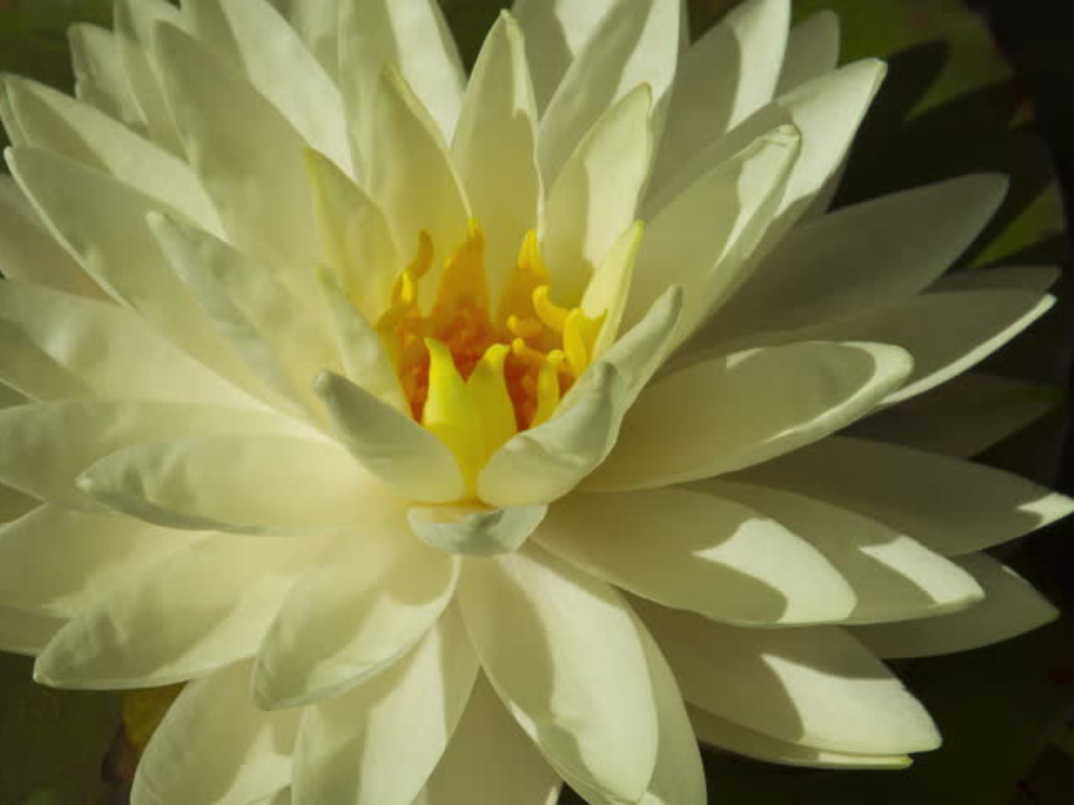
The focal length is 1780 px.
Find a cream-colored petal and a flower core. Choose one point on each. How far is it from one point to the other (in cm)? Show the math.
Cream-colored petal: pixel (56, 339), depth ≈ 20.7 cm
Flower core: pixel (484, 346), depth ≈ 22.1 cm
Gap across the image ≈ 5.0 cm
Depth gap = 22.1 - 20.7 = 1.4 cm
Distance = √(gap across the image² + depth gap²) = √(5.0² + 1.4²) = 5.2 cm
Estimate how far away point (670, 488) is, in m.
0.204
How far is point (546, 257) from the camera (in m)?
0.219
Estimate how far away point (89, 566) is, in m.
0.202
